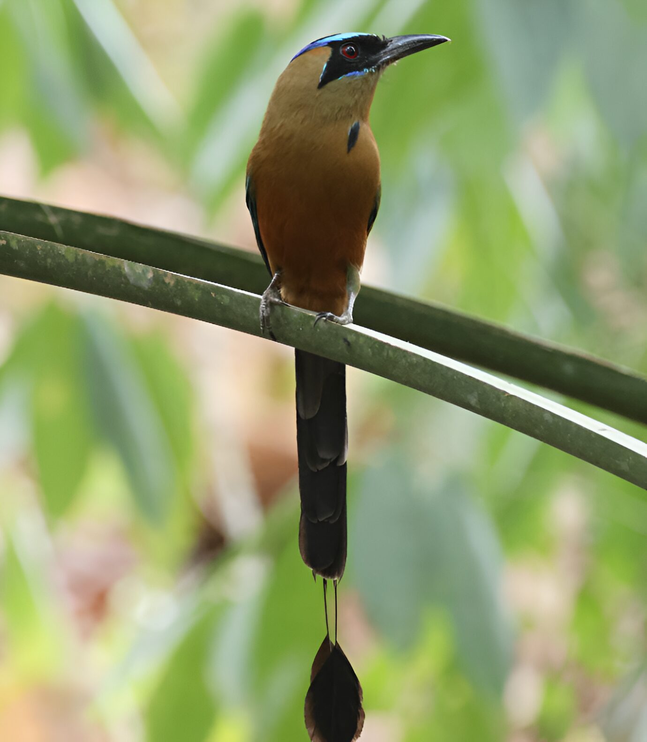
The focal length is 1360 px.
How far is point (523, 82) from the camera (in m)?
1.153
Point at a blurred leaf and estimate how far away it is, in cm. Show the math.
Position in the image: (432, 568)
Edge pixels: (367, 472), (503, 682)
Apparent size = √((503 - 367)² + (682 - 472)²) = 250 px
True size ≈ 23.0 cm
Depth = focal length · true size / apparent size = 1360 · 23.0 / 250 = 125.1 cm
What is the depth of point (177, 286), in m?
0.710
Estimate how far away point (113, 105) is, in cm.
134.7
